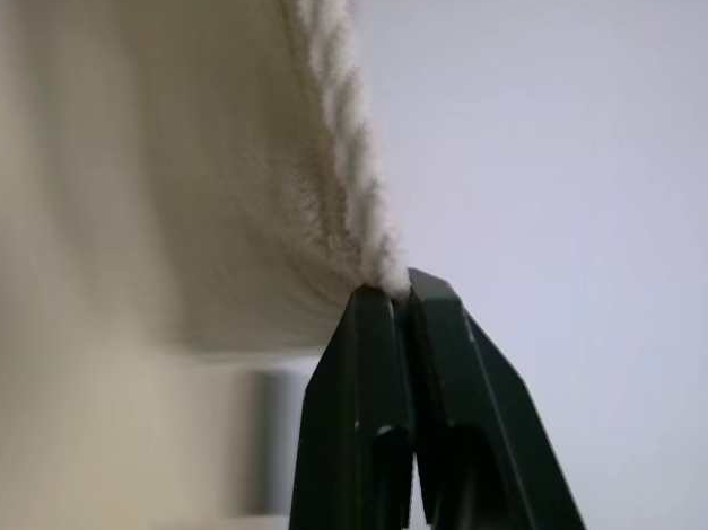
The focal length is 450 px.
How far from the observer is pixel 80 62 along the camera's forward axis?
10.8cm

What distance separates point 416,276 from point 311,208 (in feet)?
0.087

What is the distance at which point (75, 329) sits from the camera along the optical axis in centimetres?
12.1

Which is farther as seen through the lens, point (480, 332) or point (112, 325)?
point (112, 325)

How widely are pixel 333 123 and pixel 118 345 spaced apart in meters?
0.099

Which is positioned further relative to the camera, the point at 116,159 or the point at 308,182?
the point at 116,159

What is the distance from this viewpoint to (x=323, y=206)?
8.3 cm

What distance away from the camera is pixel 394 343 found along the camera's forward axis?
77mm

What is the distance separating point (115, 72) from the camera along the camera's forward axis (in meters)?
0.111

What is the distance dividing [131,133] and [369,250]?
8.3 cm

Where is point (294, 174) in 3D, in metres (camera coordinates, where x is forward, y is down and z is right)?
(0.090, -0.018, -0.012)

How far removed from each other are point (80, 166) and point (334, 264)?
79 mm

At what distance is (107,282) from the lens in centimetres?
12.4

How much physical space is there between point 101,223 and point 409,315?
0.309ft

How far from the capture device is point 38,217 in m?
0.111

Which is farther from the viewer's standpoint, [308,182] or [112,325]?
[112,325]

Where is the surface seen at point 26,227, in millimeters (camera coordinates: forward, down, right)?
(109, -9, -82)

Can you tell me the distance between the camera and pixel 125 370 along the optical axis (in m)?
0.131

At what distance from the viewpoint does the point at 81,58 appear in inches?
4.25

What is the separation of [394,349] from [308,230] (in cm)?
3.0

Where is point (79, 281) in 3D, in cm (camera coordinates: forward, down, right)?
(12.0, 0.4, -7.5)
